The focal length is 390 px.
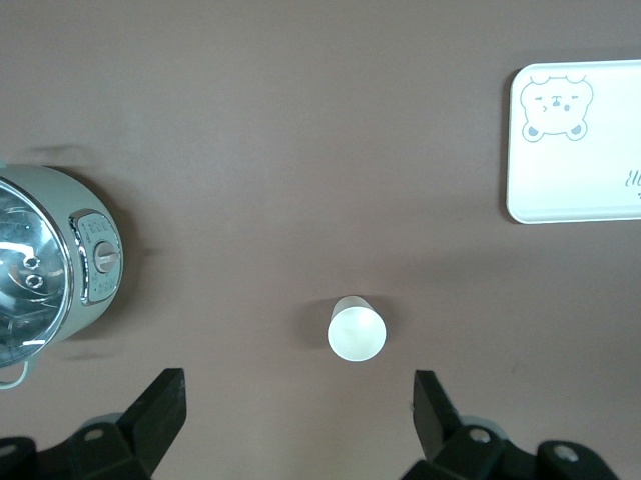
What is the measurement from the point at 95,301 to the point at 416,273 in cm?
44.4

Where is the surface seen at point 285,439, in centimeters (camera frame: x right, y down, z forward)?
(-6.2, 31.9, 63.0)

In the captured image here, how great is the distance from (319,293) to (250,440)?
0.897 ft

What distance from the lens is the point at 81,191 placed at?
1.695 feet

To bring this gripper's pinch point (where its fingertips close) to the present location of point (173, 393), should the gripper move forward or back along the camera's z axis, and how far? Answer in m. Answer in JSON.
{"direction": "back", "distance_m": 0.023}

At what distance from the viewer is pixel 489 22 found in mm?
529

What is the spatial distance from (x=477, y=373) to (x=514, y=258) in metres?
0.19

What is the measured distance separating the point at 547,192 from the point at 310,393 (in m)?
0.47

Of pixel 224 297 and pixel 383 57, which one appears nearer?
pixel 383 57

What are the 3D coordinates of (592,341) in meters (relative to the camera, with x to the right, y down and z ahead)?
(0.424, 0.153, 0.607)

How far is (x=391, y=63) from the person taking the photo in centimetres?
53.6

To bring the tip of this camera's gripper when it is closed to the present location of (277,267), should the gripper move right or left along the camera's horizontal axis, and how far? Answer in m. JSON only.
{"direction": "left", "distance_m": 0.058}

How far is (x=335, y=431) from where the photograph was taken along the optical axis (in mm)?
628

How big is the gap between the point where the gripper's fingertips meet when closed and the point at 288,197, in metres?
0.42

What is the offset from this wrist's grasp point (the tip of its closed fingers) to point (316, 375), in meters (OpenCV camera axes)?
(0.000, 0.145, 0.448)

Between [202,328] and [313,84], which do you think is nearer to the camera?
[313,84]

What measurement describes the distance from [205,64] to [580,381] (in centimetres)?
74.8

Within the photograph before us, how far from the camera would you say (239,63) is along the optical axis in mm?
534

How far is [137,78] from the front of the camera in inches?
21.11

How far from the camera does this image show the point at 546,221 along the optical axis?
0.56 metres

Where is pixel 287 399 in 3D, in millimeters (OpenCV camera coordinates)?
(-57, 248, 618)

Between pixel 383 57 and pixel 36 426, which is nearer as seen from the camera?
pixel 383 57

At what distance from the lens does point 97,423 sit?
11.3 cm

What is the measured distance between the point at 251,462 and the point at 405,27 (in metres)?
0.71

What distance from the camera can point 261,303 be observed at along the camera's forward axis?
1.942ft
